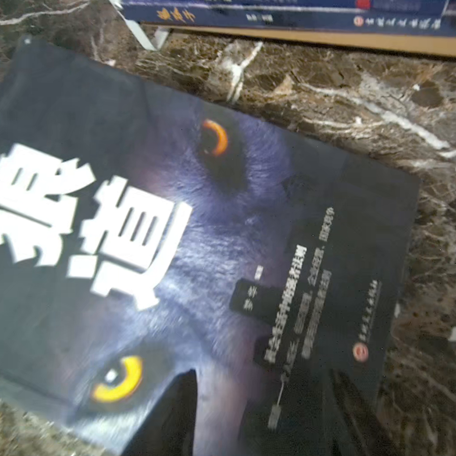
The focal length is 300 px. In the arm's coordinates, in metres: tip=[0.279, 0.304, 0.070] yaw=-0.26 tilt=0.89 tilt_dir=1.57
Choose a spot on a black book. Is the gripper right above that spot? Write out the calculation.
Black book: at (110, 242)
Where the gripper would land: (278, 379)
Gap right in the image ≈ -0.070 m
Gap up in the image ≈ 0.053 m
Image right, in the arm's axes = (cos(yaw), sin(yaw)) = (cos(-0.26), sin(-0.26)) = (0.966, -0.257)
Image up, in the arm's axes = (-sin(yaw), cos(yaw)) = (0.257, 0.966)
Move = gap right × image right + gap up × image up = -0.070 × (0.966, -0.257) + 0.053 × (0.257, 0.966) = (-0.054, 0.069) m
Target = tip + move = (0.279, 0.304) + (-0.054, 0.069) = (0.225, 0.373) m
Length of the move = √((-0.054)² + 0.069²) = 0.088 m
Lined up (within 0.02 m)? 0.088 ≥ 0.02, so no
